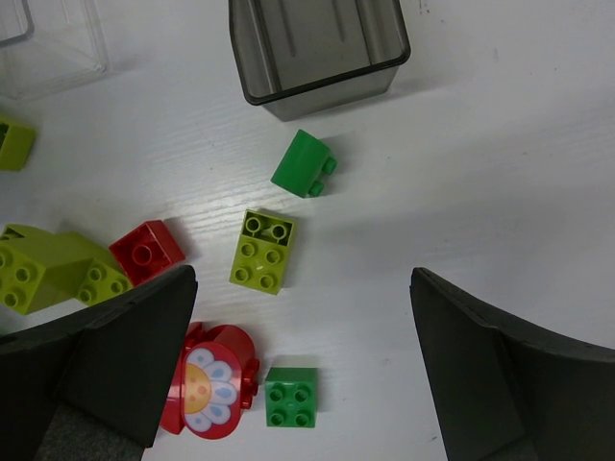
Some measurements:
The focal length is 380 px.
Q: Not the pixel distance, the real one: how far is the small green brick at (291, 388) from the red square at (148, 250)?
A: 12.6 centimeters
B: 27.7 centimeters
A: A
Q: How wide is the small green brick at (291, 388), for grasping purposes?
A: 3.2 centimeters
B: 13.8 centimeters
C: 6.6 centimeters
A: A
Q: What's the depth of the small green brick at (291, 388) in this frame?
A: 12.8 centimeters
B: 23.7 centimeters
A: B
